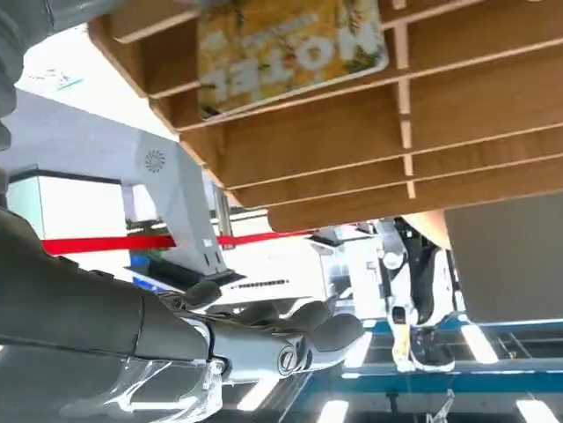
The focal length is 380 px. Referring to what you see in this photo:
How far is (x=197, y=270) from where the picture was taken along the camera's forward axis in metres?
1.453

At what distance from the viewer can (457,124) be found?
0.593 feet

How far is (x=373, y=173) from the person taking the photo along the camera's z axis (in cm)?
21.3

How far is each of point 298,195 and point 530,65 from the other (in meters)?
0.127

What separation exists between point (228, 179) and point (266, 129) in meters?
0.034

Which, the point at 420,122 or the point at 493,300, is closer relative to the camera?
the point at 420,122

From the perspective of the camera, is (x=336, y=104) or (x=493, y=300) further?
(x=493, y=300)

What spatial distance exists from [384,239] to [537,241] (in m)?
1.616

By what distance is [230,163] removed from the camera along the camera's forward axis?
0.695 ft

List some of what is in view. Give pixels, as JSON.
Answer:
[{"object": "glossy yellow printed card", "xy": [288, 45]}]

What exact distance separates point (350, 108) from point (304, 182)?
49mm

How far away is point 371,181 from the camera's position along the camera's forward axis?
0.213 metres

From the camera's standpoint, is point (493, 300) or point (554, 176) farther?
point (493, 300)

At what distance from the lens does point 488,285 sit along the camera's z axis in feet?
1.006

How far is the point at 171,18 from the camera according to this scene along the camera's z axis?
12.2cm

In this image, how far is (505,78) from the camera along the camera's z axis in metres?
0.178

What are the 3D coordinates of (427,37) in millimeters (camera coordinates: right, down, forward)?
(54, -65, 145)

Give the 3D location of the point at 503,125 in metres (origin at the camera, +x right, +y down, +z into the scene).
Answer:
(0.100, -0.039, 0.176)
